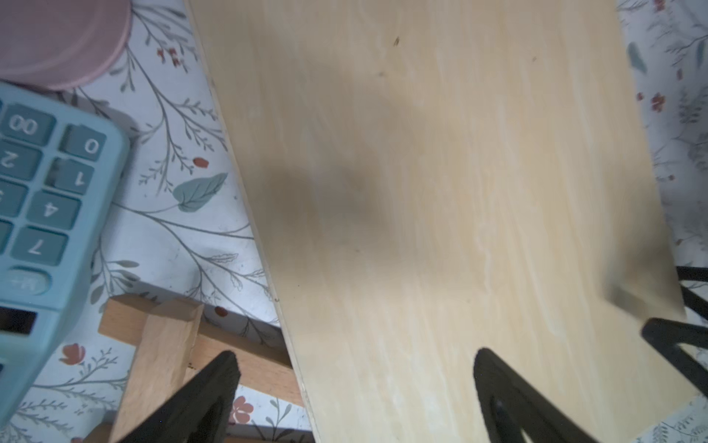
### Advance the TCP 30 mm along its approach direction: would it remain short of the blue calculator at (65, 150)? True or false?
True

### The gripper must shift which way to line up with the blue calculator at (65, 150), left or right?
left

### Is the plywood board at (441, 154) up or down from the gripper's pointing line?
up

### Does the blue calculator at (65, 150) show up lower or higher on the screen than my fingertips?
Higher

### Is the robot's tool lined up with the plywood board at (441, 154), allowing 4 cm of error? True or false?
False

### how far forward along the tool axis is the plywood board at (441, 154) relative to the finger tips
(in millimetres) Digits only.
93

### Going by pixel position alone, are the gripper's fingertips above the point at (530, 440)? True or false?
True

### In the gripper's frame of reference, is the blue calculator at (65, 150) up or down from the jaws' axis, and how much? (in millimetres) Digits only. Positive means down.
-62

